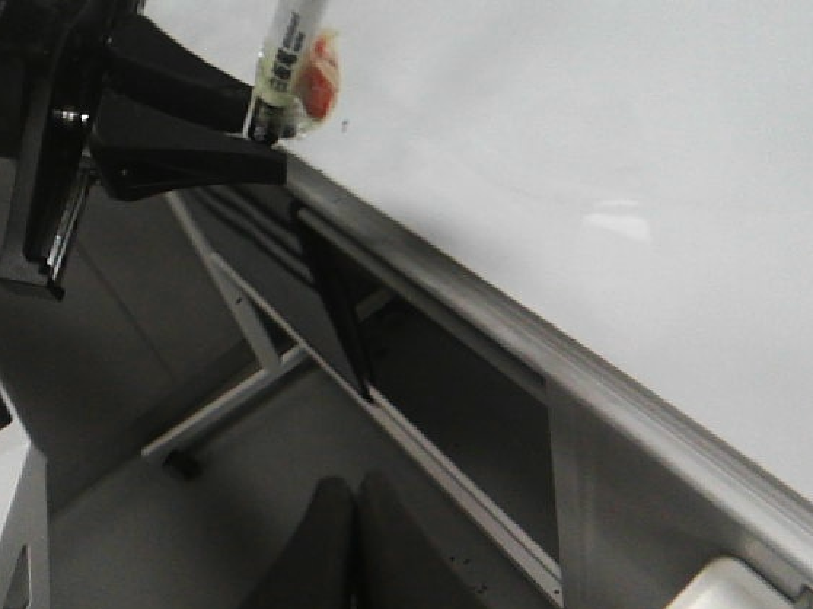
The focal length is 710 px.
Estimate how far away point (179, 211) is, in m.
1.061
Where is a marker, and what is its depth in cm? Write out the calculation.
Pixel: (289, 42)
Edge pixels: (258, 63), (299, 73)
Apparent size = √((299 - 258)² + (73 - 63)²) = 42 px
True size ≈ 1.4 cm
Distance = focal length × true size / apparent size = 710 × 1.4 / 42 = 23.7 cm
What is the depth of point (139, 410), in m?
1.366
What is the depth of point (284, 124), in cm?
25.5
